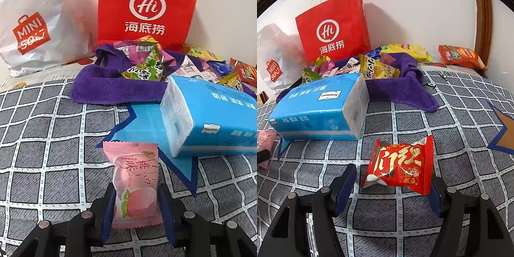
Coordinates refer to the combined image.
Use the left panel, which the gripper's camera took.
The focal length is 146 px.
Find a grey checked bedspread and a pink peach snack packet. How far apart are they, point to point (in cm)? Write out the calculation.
Grey checked bedspread: at (21, 151), depth ≈ 13.0 cm
Pink peach snack packet: at (135, 182), depth ≈ 10.0 cm
Offset in the image plane ≈ 13.5 cm
Depth offset = 13.0 - 10.0 = 3.0 cm
Total distance = √(offset in the image plane² + depth offset²) = √(13.5² + 3.0²) = 13.8 cm
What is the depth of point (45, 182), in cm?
11.7
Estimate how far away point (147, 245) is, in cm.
9.6
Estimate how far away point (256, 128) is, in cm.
12.1
